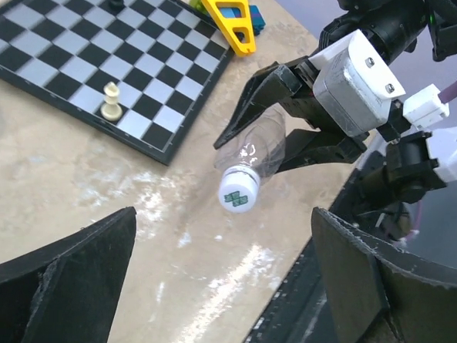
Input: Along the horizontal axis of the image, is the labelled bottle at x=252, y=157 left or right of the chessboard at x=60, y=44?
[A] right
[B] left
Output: [A] right
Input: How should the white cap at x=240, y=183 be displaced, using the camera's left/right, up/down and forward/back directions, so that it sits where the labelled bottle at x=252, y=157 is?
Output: Right by 1.0cm, then up by 1.9cm, then forward by 2.7cm.
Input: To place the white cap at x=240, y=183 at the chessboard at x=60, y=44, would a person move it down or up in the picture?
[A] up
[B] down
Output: [A] up
